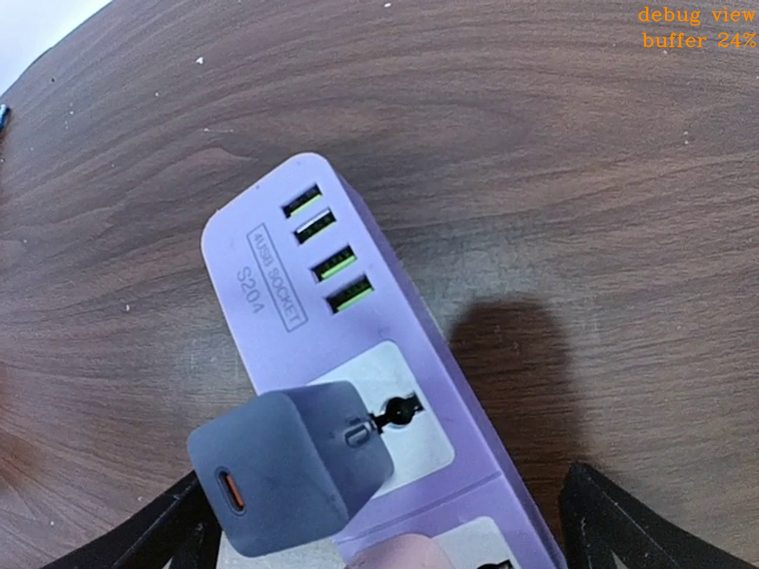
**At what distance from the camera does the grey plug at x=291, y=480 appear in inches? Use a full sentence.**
In camera coordinates, the grey plug at x=291, y=480 has a depth of 2.4 inches.

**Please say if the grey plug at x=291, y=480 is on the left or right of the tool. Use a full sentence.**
Relative to the end effector, the grey plug at x=291, y=480 falls on the left.

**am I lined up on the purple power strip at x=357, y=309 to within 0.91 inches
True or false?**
False

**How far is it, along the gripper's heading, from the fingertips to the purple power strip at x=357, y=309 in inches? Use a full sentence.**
The forward distance from the fingertips along the gripper's axis to the purple power strip at x=357, y=309 is 1.0 inches.

